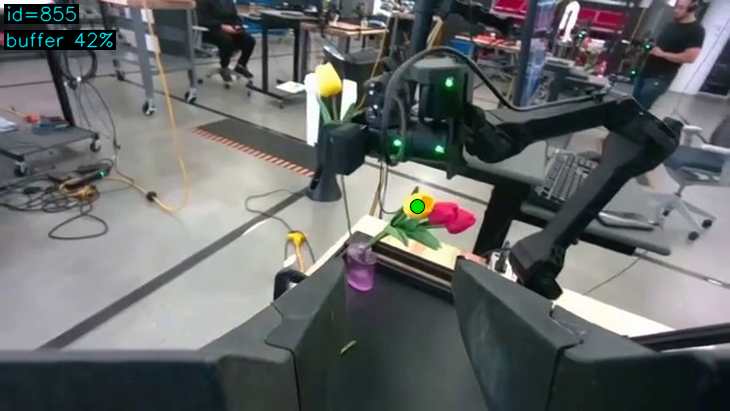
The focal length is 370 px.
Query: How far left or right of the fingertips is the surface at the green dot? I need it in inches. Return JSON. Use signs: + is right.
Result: {"right_in": 2.1}
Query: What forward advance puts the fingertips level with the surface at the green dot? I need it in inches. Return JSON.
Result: {"answer_in": 14.5}
